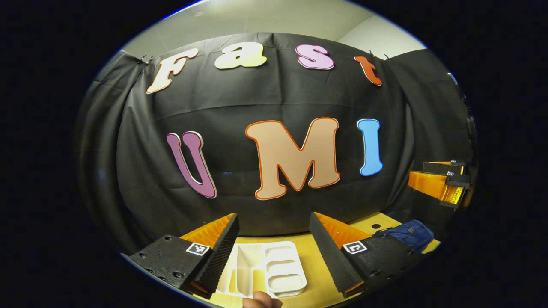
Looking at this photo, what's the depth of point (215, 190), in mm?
Approximately 450 mm.
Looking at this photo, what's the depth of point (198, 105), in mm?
Approximately 401 mm.
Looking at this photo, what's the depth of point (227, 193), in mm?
Approximately 454 mm.
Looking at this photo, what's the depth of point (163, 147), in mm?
Approximately 427 mm.
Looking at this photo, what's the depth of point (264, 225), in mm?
Approximately 488 mm.
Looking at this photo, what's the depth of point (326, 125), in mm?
Approximately 428 mm.
